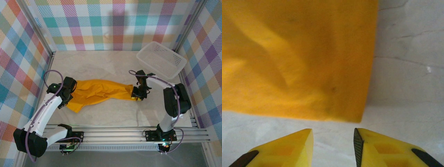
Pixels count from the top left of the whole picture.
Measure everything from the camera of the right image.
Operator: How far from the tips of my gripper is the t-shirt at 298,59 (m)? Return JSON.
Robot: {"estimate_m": 0.056}
